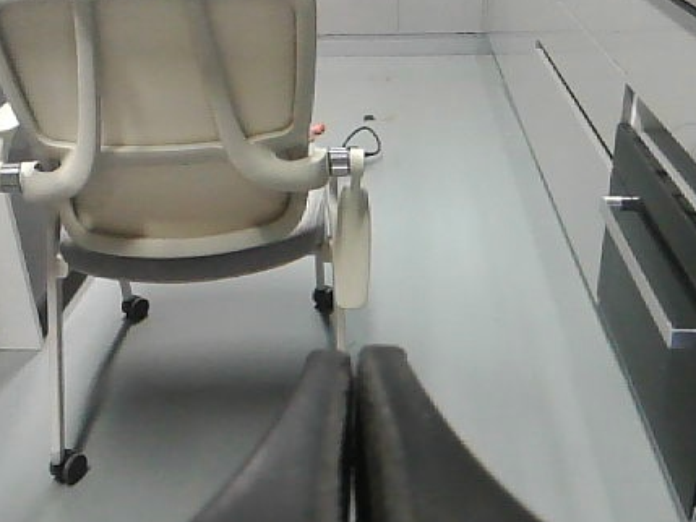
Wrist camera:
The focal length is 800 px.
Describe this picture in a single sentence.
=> A cream chair on casters stands on a pale, smooth floor beside a row of white cabinetry with a dark, metal-handled front, with the dark gripper fingers at the bottom.
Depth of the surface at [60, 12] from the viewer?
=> approx. 0.97 meters
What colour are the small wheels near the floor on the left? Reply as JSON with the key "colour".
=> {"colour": "black"}
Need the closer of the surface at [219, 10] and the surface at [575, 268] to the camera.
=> the surface at [219, 10]
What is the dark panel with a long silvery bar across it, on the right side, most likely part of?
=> It looks like the front of a built-in appliance or drawer, such as an oven.
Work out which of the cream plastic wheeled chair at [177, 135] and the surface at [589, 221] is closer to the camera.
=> the cream plastic wheeled chair at [177, 135]
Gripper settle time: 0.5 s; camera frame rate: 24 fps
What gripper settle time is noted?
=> The gripper settle time is 0.5 s.
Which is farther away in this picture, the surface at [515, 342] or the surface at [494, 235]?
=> the surface at [494, 235]
